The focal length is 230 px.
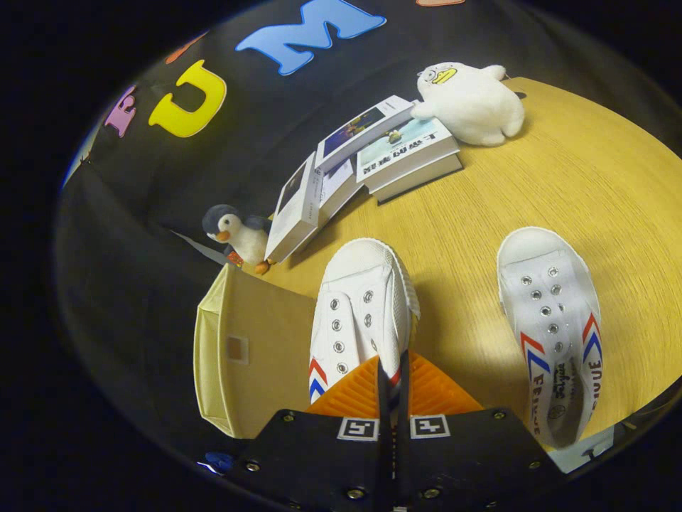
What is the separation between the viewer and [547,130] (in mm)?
198

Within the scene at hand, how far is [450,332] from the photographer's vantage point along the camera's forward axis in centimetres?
22.3

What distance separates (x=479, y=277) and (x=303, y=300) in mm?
258

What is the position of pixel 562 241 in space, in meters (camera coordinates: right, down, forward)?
(0.190, -0.018, 0.135)

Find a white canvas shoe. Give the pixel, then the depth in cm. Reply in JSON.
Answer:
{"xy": [361, 313], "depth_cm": 14.5}

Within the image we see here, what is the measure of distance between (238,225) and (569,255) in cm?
61.4

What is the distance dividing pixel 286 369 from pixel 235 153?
2.487ft

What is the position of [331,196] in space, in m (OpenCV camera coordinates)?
(-0.020, -0.121, 0.405)

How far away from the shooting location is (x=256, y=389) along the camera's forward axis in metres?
0.214

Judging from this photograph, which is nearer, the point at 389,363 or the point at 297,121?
the point at 389,363

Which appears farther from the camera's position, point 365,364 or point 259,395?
point 259,395

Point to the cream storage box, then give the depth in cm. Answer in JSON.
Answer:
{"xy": [244, 356], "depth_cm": 23.0}

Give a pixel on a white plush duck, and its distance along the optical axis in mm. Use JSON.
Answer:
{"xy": [472, 104], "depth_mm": 218}

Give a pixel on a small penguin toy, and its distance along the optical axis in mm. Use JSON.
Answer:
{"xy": [240, 238], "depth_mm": 562}

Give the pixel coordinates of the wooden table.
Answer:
(614, 212)

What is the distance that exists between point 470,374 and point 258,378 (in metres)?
0.238

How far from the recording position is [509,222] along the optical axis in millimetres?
216

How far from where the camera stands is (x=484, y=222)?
0.241 meters

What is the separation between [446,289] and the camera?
9.72 inches

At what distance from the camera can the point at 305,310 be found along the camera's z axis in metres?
0.352

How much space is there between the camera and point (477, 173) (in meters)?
0.272

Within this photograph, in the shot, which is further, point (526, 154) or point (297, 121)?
point (297, 121)
